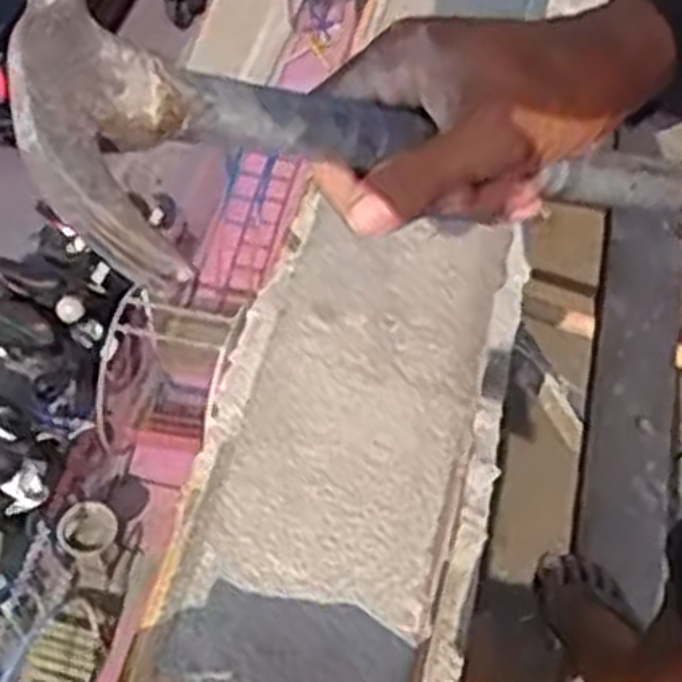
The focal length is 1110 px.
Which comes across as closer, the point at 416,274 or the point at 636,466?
the point at 416,274

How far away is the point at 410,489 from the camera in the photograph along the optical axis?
52.8 cm

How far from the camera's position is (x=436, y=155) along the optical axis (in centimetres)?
42.3

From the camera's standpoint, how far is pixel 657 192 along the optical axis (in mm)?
506

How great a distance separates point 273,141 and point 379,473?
190 mm

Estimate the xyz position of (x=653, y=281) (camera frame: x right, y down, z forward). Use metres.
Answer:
(0.456, -0.087, 1.646)

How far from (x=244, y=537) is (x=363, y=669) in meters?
0.08

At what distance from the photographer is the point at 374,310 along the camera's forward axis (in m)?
0.58

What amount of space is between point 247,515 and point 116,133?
212 millimetres

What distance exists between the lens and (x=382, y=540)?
0.51 meters

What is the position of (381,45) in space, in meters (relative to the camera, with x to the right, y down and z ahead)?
(0.015, -0.113, 0.431)

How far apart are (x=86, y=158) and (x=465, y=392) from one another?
26.3cm

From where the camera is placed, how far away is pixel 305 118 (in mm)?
411

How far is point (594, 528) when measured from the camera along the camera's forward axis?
55.80 inches

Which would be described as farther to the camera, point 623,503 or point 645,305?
point 645,305

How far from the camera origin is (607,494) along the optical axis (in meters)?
1.43

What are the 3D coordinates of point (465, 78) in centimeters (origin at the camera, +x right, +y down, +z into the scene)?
(4.7, -10.0, 42.8)

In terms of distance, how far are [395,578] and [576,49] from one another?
0.781 feet

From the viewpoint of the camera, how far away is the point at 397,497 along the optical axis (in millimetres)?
526

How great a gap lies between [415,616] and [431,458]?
81 millimetres

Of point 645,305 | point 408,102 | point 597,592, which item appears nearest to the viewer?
point 408,102

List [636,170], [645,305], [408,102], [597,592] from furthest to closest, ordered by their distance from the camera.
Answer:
1. [645,305]
2. [597,592]
3. [636,170]
4. [408,102]

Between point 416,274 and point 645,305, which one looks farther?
point 645,305
